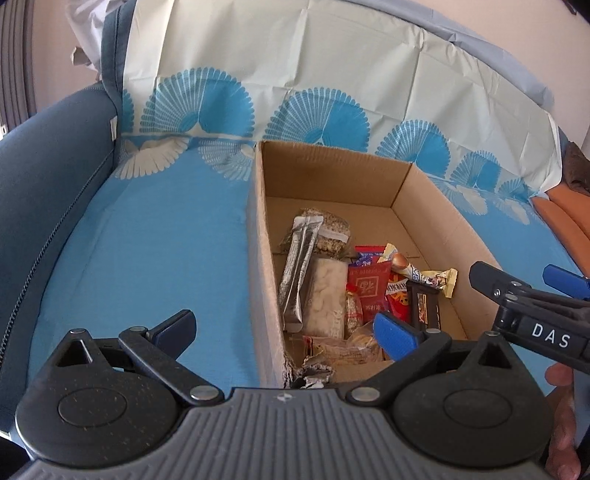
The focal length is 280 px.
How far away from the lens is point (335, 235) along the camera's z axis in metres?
0.374

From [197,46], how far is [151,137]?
0.772ft

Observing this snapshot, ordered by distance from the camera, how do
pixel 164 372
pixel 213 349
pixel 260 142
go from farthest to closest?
pixel 260 142, pixel 213 349, pixel 164 372

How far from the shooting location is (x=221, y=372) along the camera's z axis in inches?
10.40

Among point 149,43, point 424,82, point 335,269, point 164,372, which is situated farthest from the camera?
point 424,82

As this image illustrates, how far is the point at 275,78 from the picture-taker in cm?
54.3

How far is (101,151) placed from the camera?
446 millimetres

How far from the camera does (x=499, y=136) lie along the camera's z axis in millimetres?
694

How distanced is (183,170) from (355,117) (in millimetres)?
431

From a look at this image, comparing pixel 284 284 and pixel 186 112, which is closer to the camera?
pixel 284 284

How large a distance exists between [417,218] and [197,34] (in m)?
0.597

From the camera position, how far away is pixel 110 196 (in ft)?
1.419

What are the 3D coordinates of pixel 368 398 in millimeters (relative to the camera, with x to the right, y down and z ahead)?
(20, 37, 57)

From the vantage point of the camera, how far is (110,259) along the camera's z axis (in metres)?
0.337

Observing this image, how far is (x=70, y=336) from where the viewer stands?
75mm

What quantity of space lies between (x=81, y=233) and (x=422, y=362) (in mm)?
481

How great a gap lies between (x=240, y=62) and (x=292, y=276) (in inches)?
19.87

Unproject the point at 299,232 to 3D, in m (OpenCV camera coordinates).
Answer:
(0.017, -0.019, 0.356)

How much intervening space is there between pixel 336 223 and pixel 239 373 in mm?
244

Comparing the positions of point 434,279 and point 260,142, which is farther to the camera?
point 260,142

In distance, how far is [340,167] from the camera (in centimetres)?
43.7

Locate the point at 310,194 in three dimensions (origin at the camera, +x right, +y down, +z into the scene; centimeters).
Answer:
(4.1, -9.0, 46.9)
